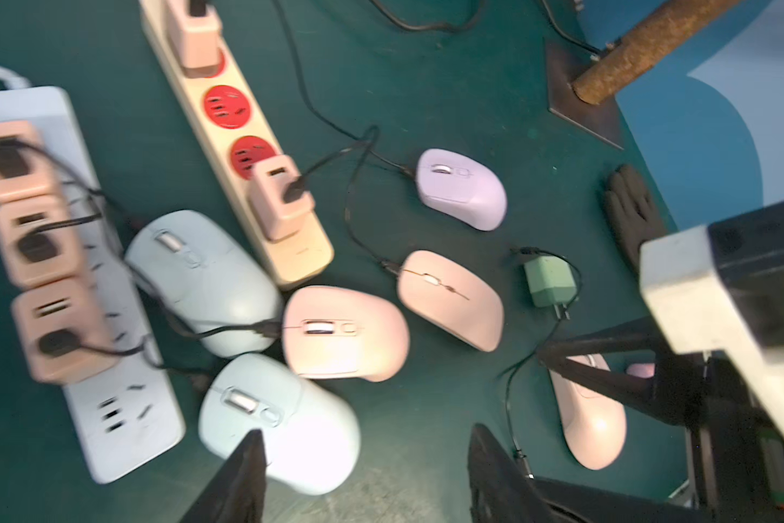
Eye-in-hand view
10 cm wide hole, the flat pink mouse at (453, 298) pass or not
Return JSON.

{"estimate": true}

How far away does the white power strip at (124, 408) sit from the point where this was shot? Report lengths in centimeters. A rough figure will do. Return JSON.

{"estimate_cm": 20}

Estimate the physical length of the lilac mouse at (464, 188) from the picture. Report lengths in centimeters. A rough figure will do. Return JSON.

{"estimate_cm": 10}

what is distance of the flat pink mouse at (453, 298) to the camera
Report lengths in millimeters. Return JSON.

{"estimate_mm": 308}

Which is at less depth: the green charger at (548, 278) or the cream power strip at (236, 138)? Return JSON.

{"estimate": "cream power strip"}

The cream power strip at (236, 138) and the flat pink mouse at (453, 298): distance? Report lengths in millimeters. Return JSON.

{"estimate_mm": 212}

